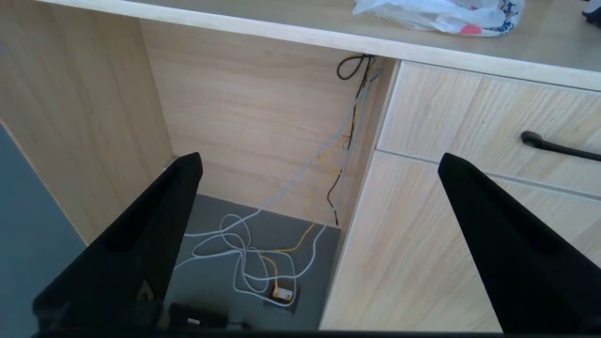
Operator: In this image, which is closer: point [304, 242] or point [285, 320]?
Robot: point [285, 320]
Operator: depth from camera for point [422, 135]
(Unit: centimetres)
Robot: 38.4
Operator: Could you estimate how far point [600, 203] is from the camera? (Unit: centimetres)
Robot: 37.7
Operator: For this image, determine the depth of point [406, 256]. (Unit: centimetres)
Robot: 54.4
